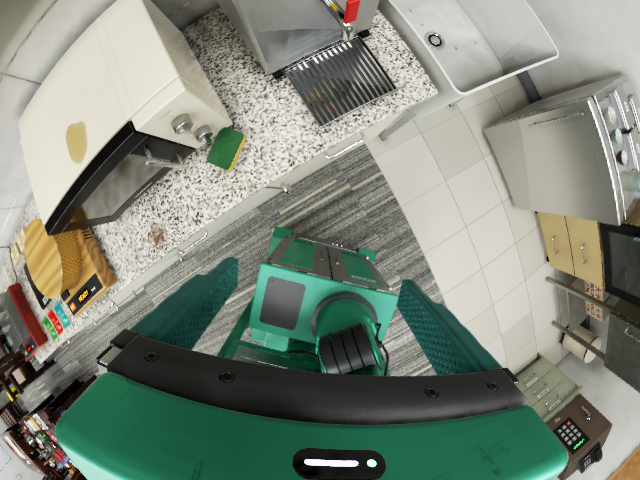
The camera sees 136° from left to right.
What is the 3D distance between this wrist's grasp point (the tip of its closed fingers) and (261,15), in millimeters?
428

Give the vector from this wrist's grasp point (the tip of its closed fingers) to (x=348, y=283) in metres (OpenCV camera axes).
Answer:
(0.079, 0.086, 0.525)

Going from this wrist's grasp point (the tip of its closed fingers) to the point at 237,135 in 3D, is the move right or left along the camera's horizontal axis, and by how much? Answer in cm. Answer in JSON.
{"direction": "left", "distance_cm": 19.2}

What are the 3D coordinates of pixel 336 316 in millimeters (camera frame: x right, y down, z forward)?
(40, 184, 629)

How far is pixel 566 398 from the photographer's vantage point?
43.52 inches

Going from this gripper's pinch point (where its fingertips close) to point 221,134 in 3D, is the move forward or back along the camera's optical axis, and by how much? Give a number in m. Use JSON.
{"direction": "forward", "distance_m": 0.368}

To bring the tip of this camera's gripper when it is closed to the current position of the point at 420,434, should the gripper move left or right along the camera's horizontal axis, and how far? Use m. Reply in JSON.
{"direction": "right", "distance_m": 0.024}

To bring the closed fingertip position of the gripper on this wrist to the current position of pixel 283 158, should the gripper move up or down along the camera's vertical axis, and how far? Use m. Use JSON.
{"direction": "up", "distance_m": 0.228}

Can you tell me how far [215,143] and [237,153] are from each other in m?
0.060

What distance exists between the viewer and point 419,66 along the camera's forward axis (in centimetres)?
56.8

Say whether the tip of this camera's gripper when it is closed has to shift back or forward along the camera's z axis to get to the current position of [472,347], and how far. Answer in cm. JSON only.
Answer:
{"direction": "back", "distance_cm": 9.7}

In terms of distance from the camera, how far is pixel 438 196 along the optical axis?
1.438m

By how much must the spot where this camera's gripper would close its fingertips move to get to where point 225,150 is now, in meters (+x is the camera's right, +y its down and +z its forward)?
(-0.221, -0.244, 0.374)

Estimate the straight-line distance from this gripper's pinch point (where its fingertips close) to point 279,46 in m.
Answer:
0.501

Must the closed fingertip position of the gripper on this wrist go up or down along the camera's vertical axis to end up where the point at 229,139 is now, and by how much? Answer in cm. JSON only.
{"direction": "up", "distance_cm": 26.9}

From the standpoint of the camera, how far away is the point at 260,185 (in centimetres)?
62.7

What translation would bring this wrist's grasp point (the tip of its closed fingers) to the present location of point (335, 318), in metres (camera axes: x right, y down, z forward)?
(0.037, 0.154, 0.420)

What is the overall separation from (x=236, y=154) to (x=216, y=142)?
0.192 ft

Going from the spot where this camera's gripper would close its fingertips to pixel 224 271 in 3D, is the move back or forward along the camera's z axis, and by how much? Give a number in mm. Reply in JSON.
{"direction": "back", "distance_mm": 36}

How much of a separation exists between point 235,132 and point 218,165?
0.287 feet
